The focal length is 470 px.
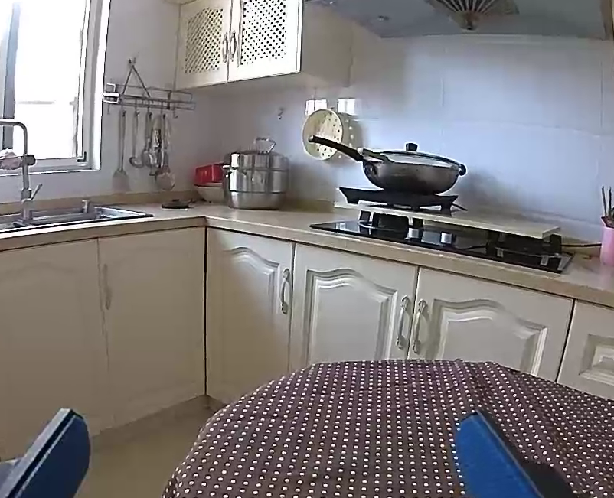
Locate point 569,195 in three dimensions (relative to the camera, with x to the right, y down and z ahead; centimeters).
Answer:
(88.7, -19.3, 141.3)

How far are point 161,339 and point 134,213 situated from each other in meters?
0.483

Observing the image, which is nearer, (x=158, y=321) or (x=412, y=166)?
(x=412, y=166)

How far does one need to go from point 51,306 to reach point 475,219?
4.164 feet

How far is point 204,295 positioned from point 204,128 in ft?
3.197

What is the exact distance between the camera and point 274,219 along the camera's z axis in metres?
1.621

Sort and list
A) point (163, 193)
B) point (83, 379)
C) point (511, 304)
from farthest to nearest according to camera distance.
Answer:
point (163, 193)
point (83, 379)
point (511, 304)

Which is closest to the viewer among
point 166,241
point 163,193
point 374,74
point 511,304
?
point 511,304

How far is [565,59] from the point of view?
1365mm

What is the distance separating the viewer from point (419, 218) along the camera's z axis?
134.6 centimetres

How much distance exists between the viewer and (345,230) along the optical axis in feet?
4.737

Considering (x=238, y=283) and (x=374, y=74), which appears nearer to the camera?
(x=238, y=283)

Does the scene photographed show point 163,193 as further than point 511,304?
Yes

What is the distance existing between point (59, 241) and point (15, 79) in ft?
3.010

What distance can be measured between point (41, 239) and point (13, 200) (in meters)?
0.564

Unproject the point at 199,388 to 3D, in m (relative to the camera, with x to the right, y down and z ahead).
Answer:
(-0.422, 0.548, 1.776)

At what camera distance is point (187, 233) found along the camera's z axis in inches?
63.80

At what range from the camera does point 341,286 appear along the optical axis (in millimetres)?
1357

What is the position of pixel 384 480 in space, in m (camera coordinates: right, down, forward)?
(0.077, 0.216, 0.405)

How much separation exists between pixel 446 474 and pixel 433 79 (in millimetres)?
1578

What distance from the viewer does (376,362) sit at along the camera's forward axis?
686 mm

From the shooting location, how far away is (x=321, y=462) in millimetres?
435

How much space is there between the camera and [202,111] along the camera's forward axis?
2262mm
